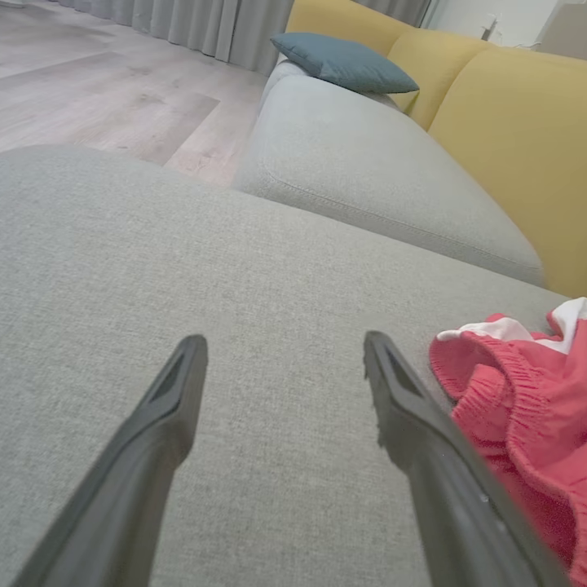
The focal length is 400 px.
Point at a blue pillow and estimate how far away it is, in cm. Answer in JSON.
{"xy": [345, 61], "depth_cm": 150.0}
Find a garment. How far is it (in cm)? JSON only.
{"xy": [575, 441], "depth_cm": 20.1}
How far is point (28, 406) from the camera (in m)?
0.172
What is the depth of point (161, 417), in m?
0.078
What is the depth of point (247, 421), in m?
0.198
